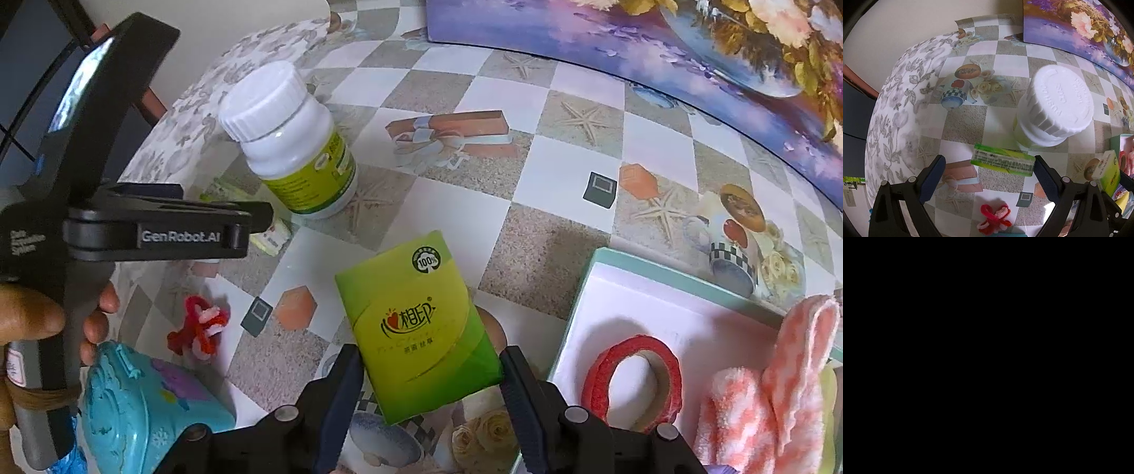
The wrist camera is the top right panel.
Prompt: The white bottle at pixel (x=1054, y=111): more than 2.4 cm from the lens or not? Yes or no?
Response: yes

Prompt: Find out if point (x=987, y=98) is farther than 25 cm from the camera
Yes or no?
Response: no

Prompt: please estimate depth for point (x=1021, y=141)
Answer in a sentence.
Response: The range from the camera to point (x=1021, y=141) is 12.4 cm.

